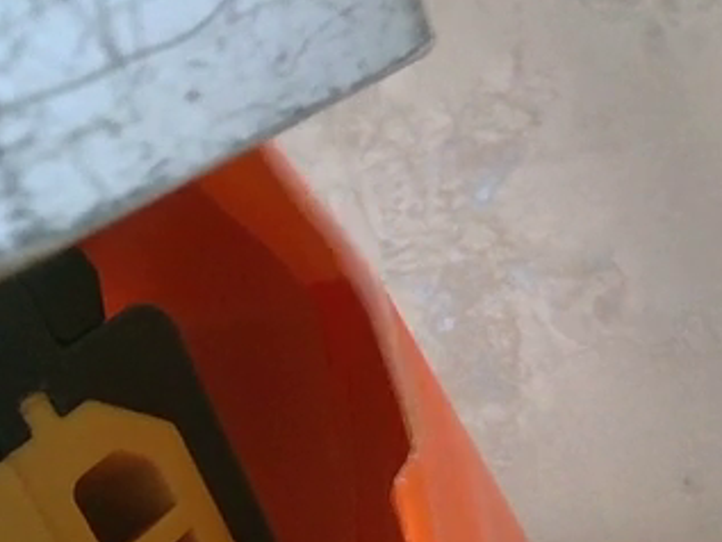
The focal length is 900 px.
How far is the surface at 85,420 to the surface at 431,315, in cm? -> roughly 25.5 cm
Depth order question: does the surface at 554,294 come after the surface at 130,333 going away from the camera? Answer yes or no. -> yes
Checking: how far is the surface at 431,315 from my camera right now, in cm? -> Looks like 34.5 cm.
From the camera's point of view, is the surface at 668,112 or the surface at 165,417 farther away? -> The surface at 668,112 is farther.
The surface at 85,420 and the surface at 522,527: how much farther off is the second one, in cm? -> Around 18.2 cm, I think.
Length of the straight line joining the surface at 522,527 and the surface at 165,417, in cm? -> ~19.9 cm
